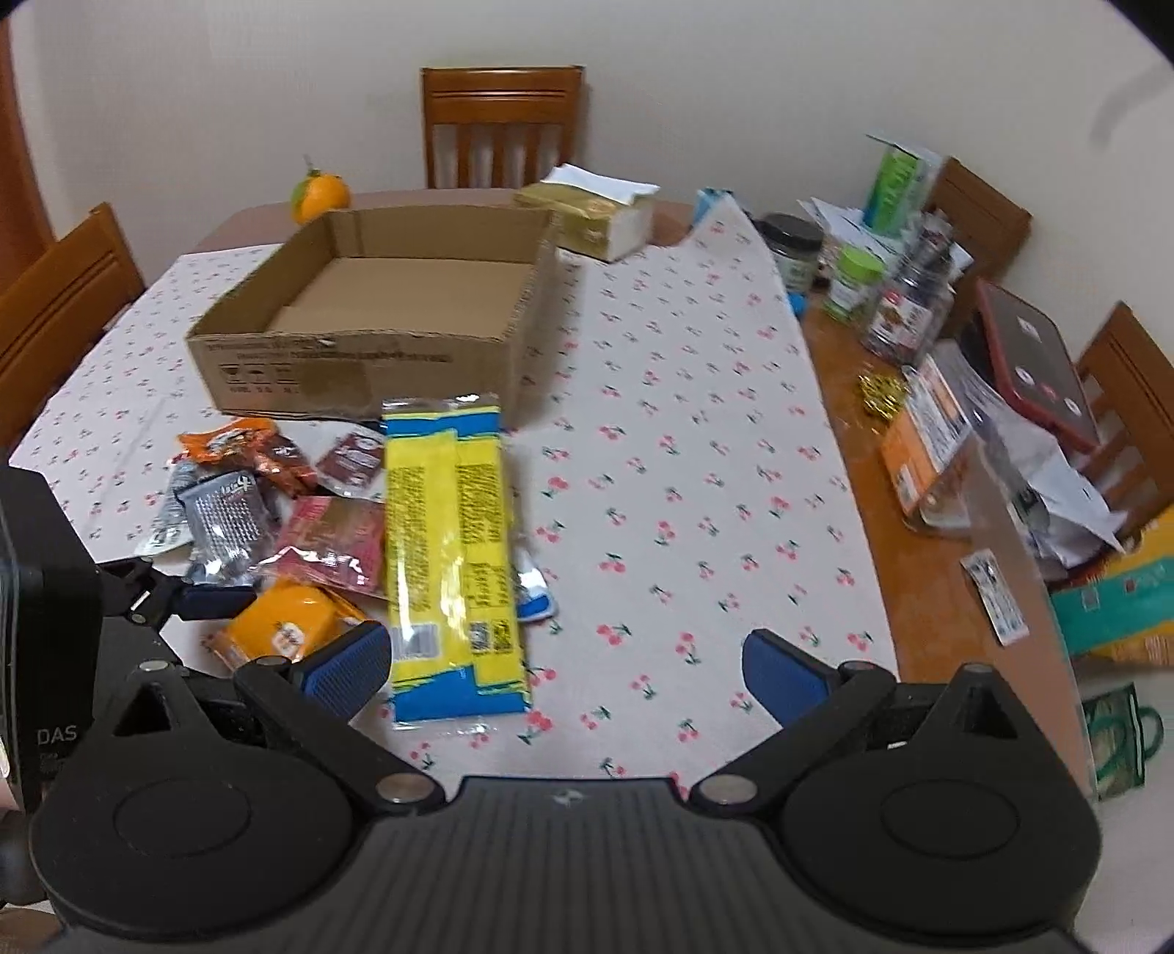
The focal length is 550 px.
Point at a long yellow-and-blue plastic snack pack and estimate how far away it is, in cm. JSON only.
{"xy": [458, 664], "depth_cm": 25.5}
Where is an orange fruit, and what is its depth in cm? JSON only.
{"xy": [320, 194], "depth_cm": 55.4}
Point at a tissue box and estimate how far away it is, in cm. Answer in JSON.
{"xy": [596, 227], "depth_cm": 51.7}
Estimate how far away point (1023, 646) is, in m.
0.282
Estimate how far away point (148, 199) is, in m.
1.170
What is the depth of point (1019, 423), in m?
0.229
